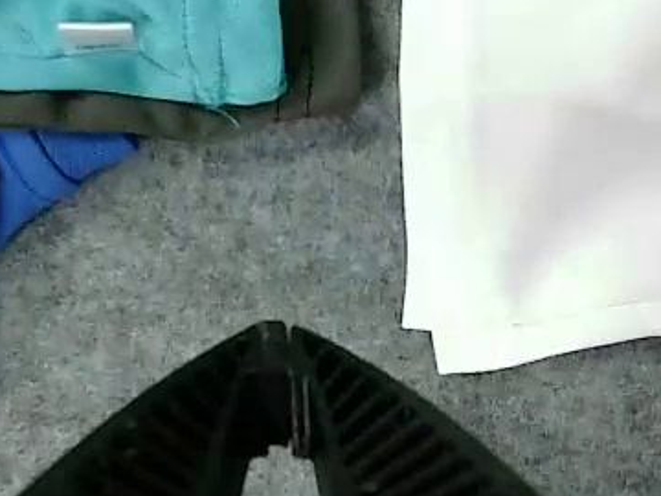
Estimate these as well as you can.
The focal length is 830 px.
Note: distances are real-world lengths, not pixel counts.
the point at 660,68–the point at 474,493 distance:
136 millimeters.
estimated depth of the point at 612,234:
201 millimeters.
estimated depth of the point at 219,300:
205 millimeters.
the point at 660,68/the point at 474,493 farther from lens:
The point at 660,68.
